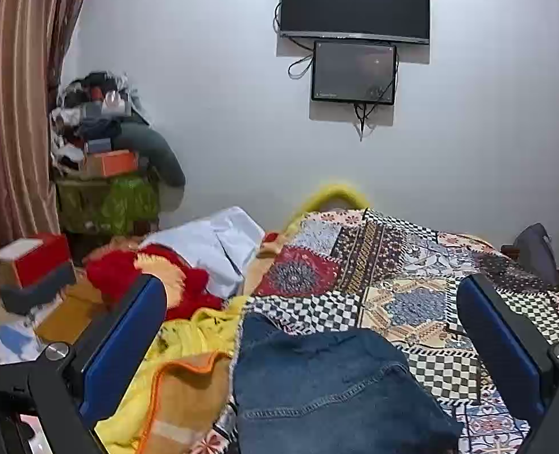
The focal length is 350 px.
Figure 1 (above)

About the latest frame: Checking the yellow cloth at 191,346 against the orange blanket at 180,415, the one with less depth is the orange blanket.
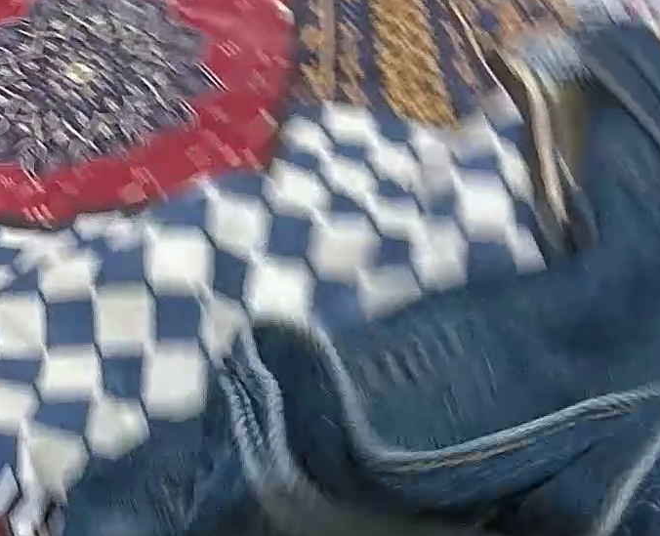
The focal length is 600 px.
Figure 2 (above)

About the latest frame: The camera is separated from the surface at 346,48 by 0.26 m.
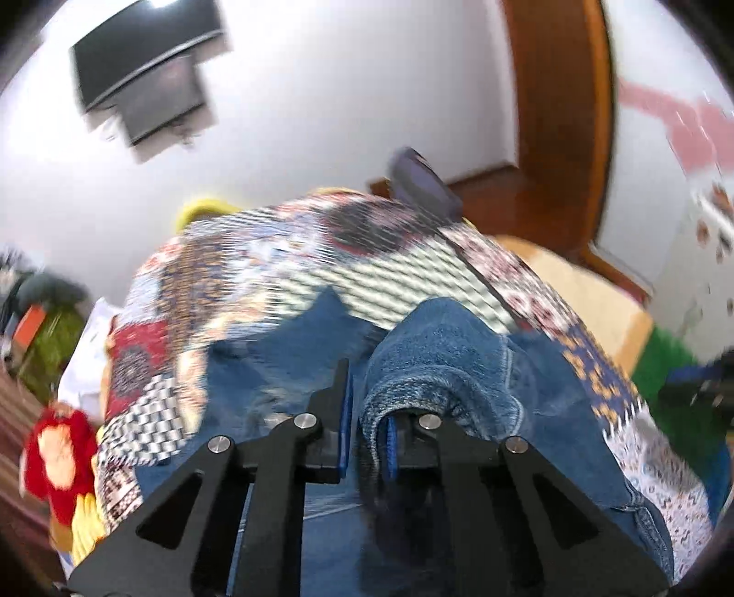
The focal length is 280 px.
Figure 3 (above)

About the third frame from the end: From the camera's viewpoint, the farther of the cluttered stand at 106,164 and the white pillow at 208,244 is the cluttered stand.
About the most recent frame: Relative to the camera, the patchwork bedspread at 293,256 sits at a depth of 0.44 m.
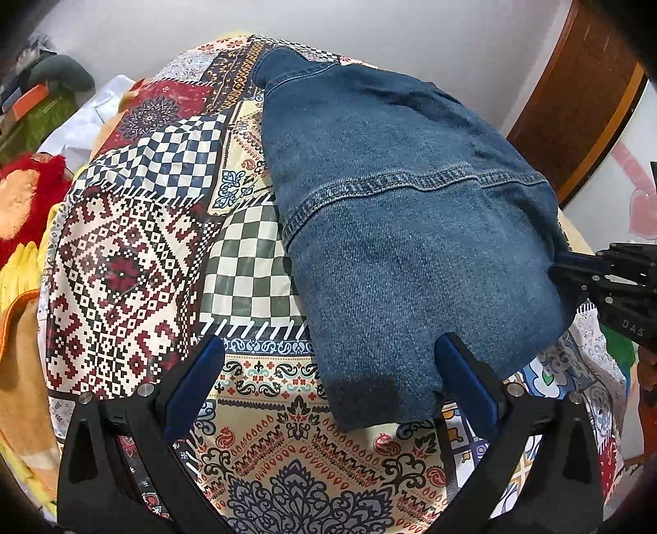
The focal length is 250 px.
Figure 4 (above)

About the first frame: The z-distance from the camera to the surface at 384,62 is 1.47 m.
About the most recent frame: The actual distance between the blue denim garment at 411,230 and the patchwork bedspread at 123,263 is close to 0.25 m.
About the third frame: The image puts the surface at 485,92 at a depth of 1.45 m.
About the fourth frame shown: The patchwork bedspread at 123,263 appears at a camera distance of 0.19 m.
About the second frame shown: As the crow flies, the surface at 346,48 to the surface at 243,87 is 0.05 m.
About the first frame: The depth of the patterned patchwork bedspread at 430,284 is 0.71 m.
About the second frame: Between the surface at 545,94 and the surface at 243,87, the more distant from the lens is the surface at 243,87.
